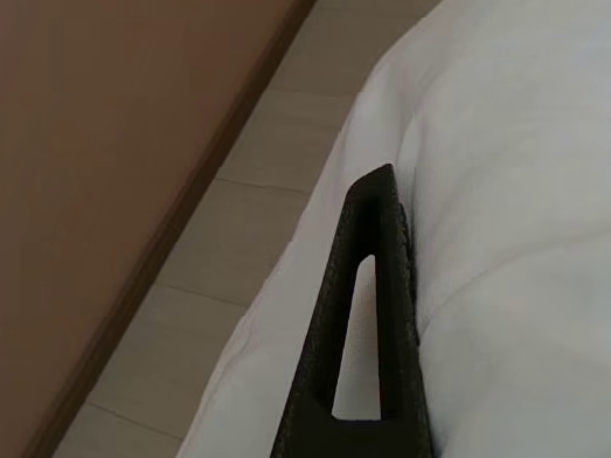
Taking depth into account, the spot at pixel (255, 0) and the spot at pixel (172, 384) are 0.603 m apart.
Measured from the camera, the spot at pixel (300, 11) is 1.304 m away.
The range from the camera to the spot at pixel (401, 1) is 1.302 m.
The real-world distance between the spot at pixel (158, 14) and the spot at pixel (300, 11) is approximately 0.345 m.
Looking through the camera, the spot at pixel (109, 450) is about 0.989 m away.
